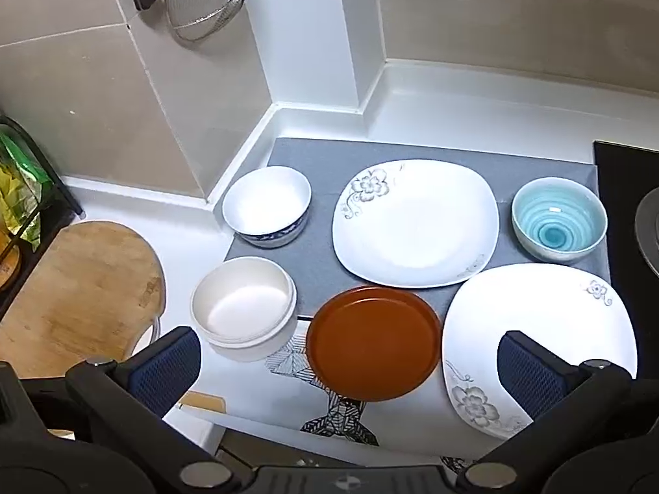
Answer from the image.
**Question:** Depth reading at the round wooden board? Round it.
**Answer:** 62cm

**Question:** Give a pixel on a grey mat, and its distance along the optical axis in cm.
**Answer:** (316, 156), 73cm

**Question:** Quick check: width of the brown round plate? Round it.
**Answer:** 15cm

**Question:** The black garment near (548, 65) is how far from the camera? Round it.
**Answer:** No black garment in view

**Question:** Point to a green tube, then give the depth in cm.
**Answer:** No green tube in this image

**Question:** What's the depth to the blue-rimmed white bowl? Round it.
**Answer:** 64cm

